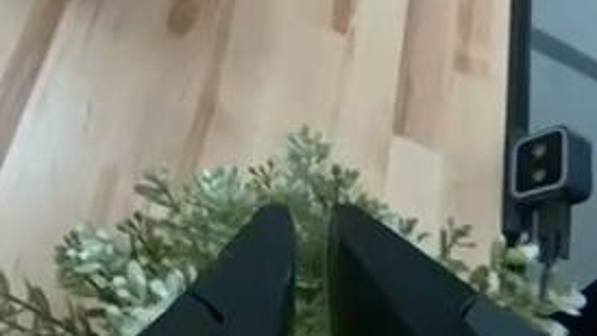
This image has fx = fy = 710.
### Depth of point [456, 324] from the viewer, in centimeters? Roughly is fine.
7 cm

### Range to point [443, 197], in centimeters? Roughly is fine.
48 cm

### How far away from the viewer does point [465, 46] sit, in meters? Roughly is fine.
0.54 m

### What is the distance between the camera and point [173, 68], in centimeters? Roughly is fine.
41 cm

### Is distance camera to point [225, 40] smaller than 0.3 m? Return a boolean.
false

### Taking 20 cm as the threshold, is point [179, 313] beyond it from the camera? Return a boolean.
false

